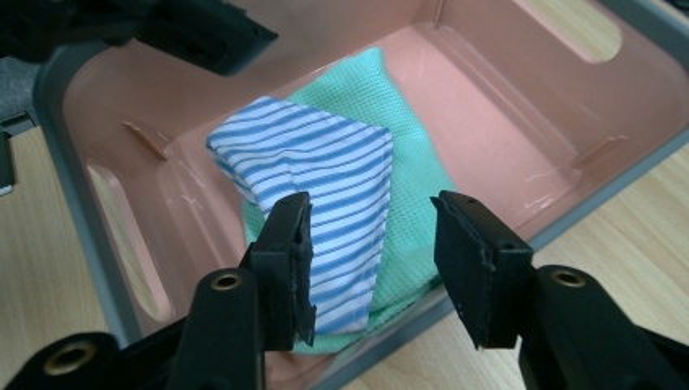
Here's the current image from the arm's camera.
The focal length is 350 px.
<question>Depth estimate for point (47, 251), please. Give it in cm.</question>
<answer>21.8 centimetres</answer>
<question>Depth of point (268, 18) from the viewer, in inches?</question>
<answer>8.5 inches</answer>
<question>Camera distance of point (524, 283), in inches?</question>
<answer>2.9 inches</answer>
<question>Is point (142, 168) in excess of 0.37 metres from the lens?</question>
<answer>no</answer>
